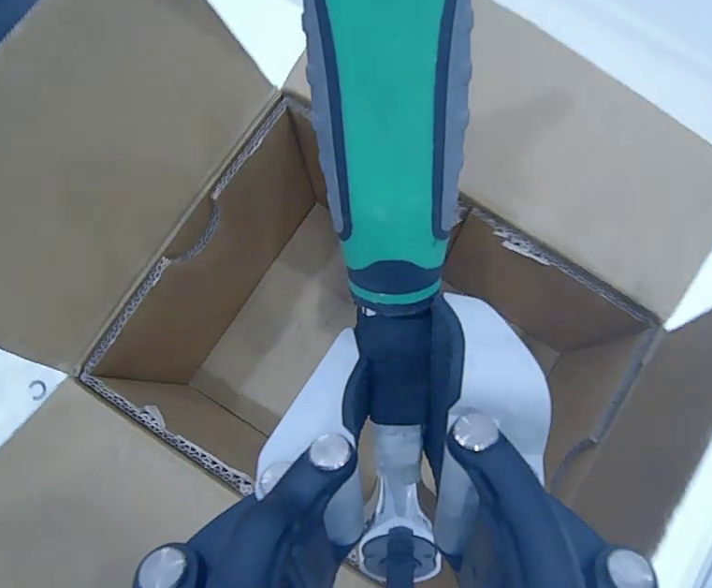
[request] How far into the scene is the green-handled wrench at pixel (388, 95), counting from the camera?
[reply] The depth is 7.7 cm.
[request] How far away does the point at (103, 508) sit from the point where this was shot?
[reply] Its depth is about 26.1 cm.
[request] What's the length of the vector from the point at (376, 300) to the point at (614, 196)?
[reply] approx 25.2 cm
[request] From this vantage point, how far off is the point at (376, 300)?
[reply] The camera is 10.4 cm from the point at (376, 300).
